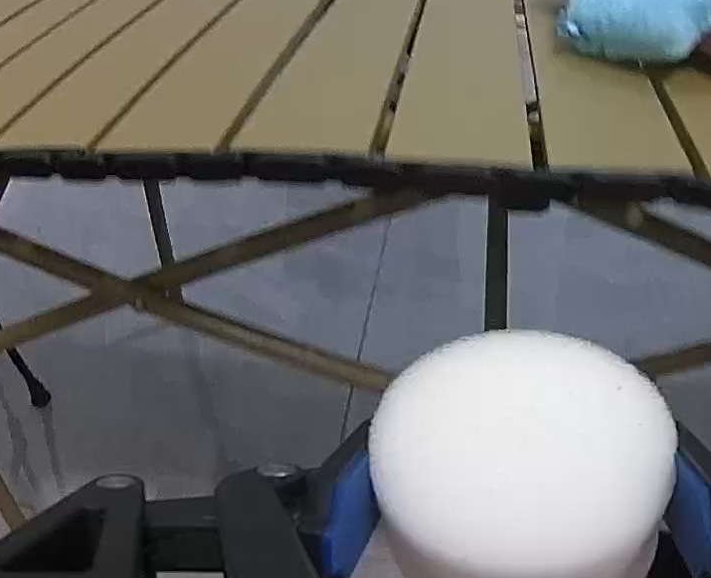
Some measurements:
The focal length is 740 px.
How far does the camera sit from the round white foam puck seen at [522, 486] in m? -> 0.105
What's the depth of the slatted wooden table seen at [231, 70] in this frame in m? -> 0.342
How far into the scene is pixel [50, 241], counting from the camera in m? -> 1.150
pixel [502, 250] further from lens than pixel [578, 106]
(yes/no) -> Yes.
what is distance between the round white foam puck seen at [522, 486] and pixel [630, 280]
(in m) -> 0.952
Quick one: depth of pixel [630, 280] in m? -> 0.986
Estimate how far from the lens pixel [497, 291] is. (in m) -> 0.454
